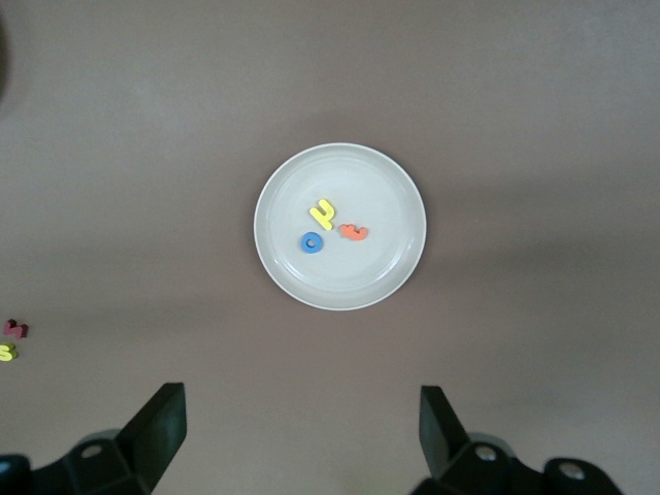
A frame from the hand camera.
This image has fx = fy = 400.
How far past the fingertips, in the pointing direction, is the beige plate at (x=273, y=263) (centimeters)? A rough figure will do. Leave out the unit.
32
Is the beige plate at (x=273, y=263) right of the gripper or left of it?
left
